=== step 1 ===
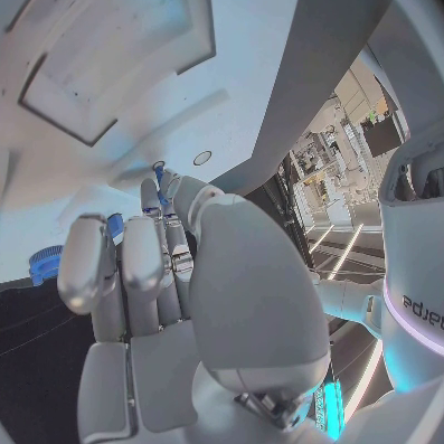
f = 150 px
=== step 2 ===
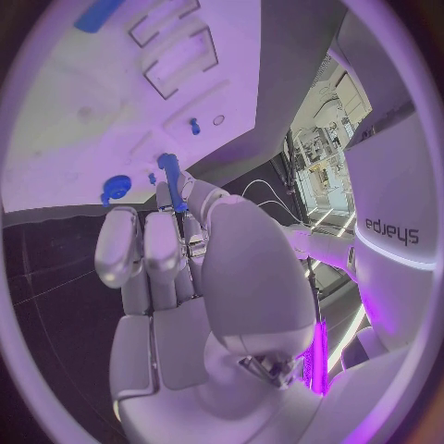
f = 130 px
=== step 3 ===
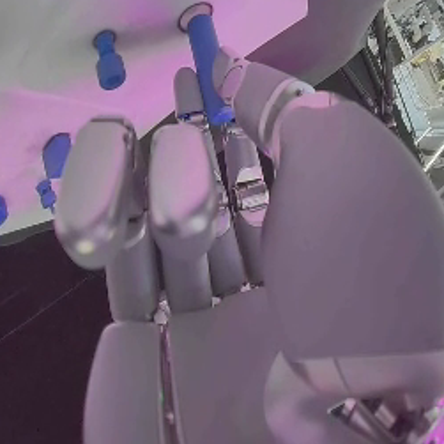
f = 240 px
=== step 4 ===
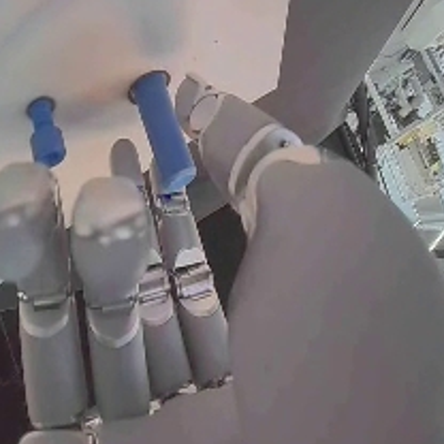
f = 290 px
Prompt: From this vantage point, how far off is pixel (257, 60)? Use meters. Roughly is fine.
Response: 0.18 m.

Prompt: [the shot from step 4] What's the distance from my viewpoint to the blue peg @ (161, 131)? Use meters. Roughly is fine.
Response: 0.12 m.

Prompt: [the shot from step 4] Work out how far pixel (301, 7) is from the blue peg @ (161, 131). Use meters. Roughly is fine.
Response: 0.10 m.

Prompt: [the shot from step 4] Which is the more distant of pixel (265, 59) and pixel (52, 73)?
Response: Pixel (265, 59).

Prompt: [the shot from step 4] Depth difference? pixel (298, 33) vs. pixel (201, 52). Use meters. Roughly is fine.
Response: 0.03 m.

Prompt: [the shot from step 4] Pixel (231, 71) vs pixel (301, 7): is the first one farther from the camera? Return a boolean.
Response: True

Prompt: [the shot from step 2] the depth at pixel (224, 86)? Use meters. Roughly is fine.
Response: 0.14 m.

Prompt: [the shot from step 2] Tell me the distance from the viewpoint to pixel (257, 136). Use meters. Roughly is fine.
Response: 0.34 m.

